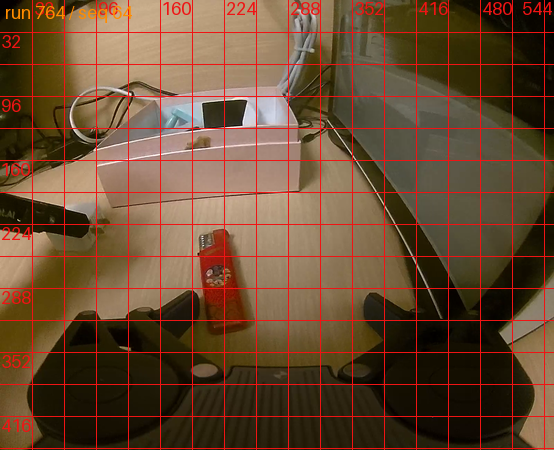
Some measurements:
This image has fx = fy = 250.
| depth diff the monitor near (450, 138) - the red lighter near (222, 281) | -4.6 cm. |
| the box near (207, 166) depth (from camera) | 21.8 cm. |
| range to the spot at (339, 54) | 28.0 cm. |
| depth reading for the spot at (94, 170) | 30.9 cm. |
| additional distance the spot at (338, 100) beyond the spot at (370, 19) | 12.6 cm. |
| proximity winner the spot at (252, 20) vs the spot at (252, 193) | The spot at (252, 193). |
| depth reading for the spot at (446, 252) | 12.2 cm. |
